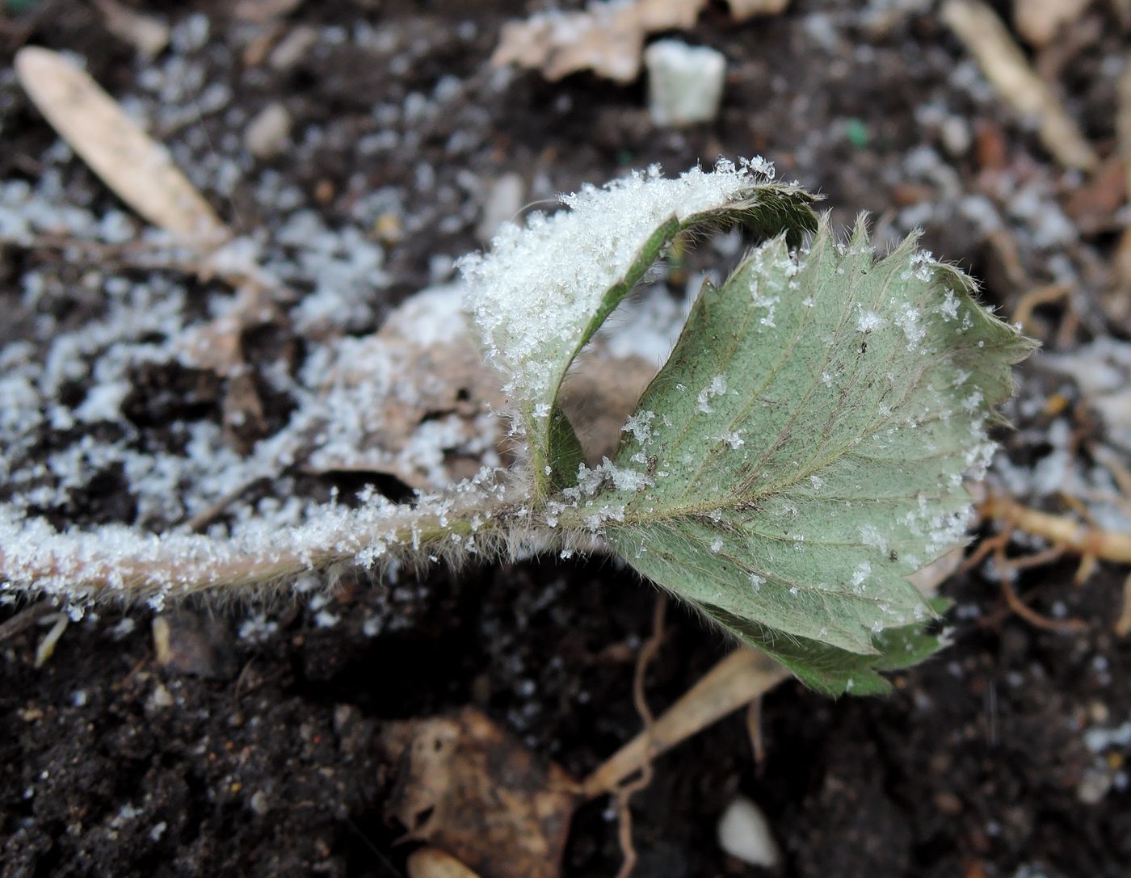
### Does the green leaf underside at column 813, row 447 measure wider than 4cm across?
nope

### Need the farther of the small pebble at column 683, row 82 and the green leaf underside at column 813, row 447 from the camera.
the small pebble

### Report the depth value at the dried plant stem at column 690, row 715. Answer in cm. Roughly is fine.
about 9cm

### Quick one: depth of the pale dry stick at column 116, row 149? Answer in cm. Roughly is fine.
about 11cm

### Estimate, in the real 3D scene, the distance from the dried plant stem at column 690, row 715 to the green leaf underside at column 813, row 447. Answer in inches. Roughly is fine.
about 1in

